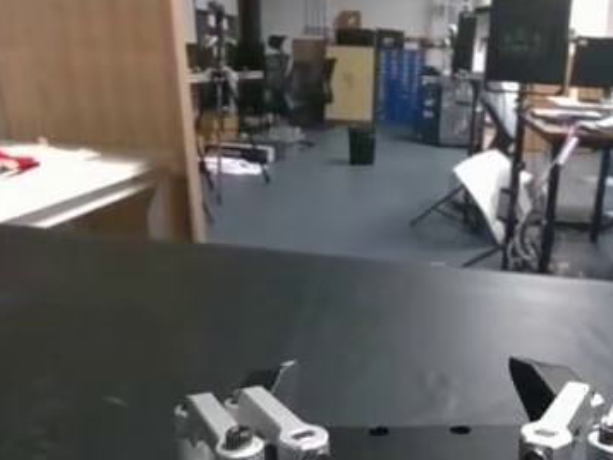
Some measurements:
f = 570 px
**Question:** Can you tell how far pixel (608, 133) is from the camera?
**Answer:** I'd say 1.723 m.

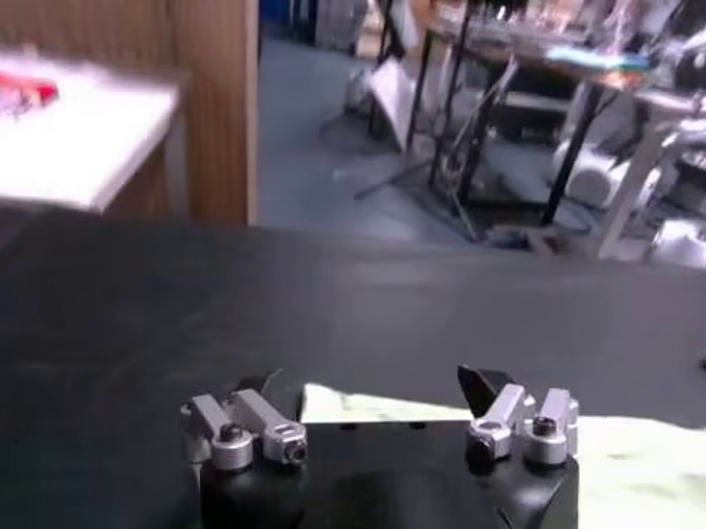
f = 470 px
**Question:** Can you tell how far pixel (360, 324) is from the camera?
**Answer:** I'd say 0.346 m.

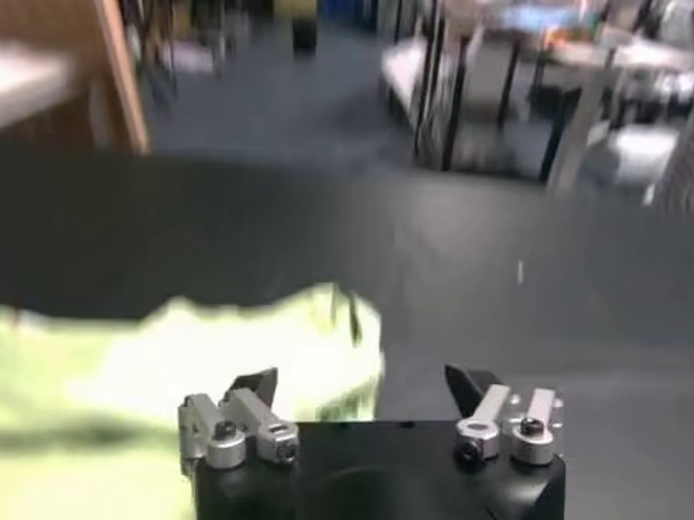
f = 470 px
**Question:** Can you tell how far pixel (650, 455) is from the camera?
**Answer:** I'd say 0.302 m.

